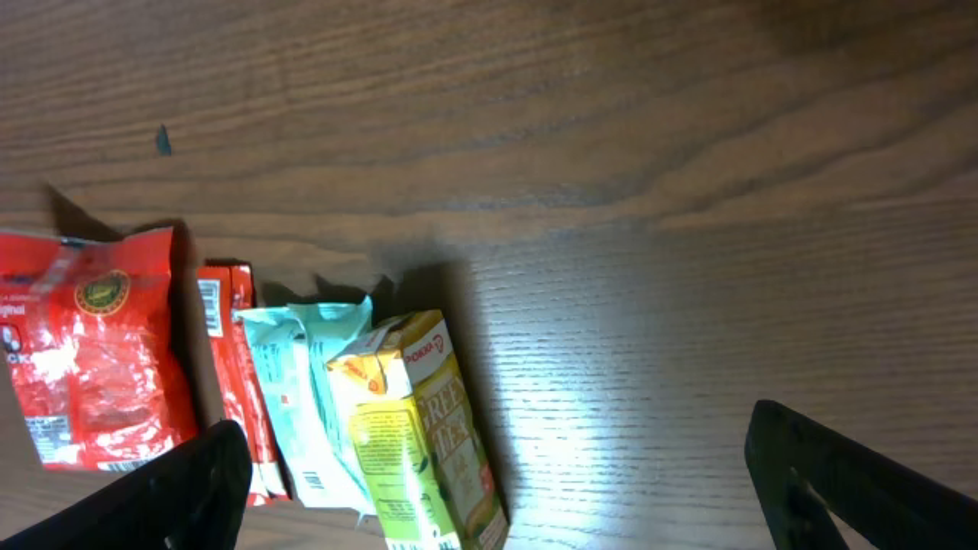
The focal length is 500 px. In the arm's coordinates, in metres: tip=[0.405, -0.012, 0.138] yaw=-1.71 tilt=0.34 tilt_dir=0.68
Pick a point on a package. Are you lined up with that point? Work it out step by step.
Package: at (100, 382)
Spot straight below the gripper: (565, 287)
Offset right in the image ≈ -0.257 m
Offset up in the image ≈ -0.064 m
Image right, in the arm's axes = (cos(yaw), sin(yaw)) = (cos(-1.71), sin(-1.71)) = (-0.139, -0.990)
Image up, in the arm's axes = (-sin(yaw), cos(yaw)) = (0.990, -0.139)
Move = offset right × image right + offset up × image up = -0.257 × (-0.139, -0.990) + (-0.064) × (0.990, -0.139) = (-0.028, 0.263) m
Goal = tip + move = (0.405, -0.012) + (-0.028, 0.263) = (0.377, 0.251) m
Distance to move = √((-0.028)² + 0.263²) = 0.264 m
Lined up (within 0.02 m)? 0.264 ≥ 0.02, so no
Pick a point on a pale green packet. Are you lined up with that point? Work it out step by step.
Pale green packet: at (283, 329)
Spot straight below the gripper: (565, 287)
Offset right in the image ≈ -0.144 m
Offset up in the image ≈ -0.027 m
Image right, in the arm's axes = (cos(yaw), sin(yaw)) = (cos(-1.71), sin(-1.71)) = (-0.139, -0.990)
Image up, in the arm's axes = (-sin(yaw), cos(yaw)) = (0.990, -0.139)
Move = offset right × image right + offset up × image up = -0.144 × (-0.139, -0.990) + (-0.027) × (0.990, -0.139) = (-0.007, 0.146) m
Goal = tip + move = (0.405, -0.012) + (-0.007, 0.146) = (0.398, 0.134) m
Distance to move = √((-0.007)² + 0.146²) = 0.146 m
Lined up (within 0.02 m)? 0.146 ≥ 0.02, so no
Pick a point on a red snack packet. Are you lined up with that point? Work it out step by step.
Red snack packet: at (225, 283)
Spot straight below the gripper: (565, 287)
Offset right in the image ≈ -0.191 m
Offset up in the image ≈ -0.009 m
Image right, in the arm's axes = (cos(yaw), sin(yaw)) = (cos(-1.71), sin(-1.71)) = (-0.139, -0.990)
Image up, in the arm's axes = (-sin(yaw), cos(yaw)) = (0.990, -0.139)
Move = offset right × image right + offset up × image up = -0.191 × (-0.139, -0.990) + (-0.009) × (0.990, -0.139) = (0.018, 0.190) m
Goal = tip + move = (0.405, -0.012) + (0.018, 0.190) = (0.423, 0.178) m
Distance to move = √(0.018² + 0.190²) = 0.191 m
Lined up (within 0.02 m)? 0.191 ≥ 0.02, so no
